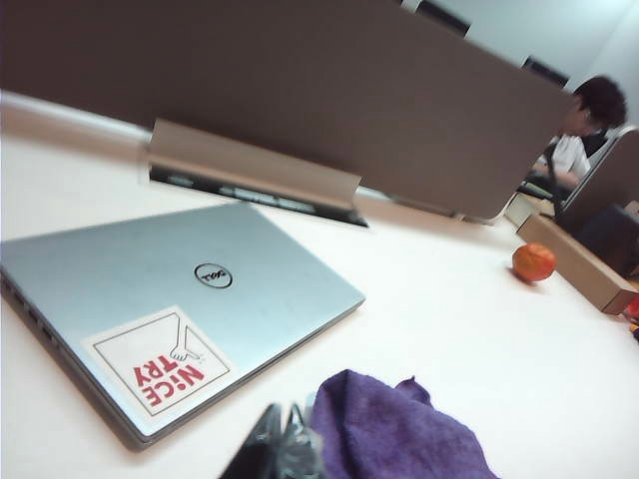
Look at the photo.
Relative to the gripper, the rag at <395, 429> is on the right.
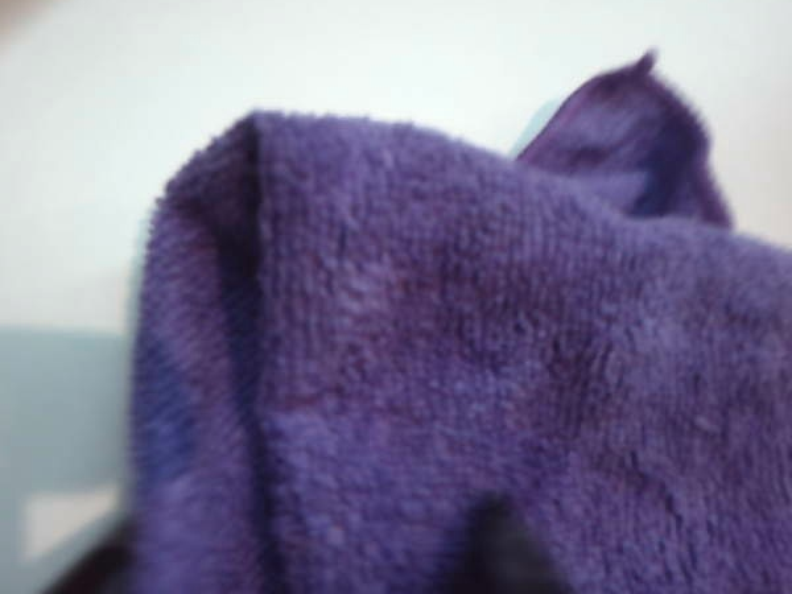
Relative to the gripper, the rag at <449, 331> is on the right.
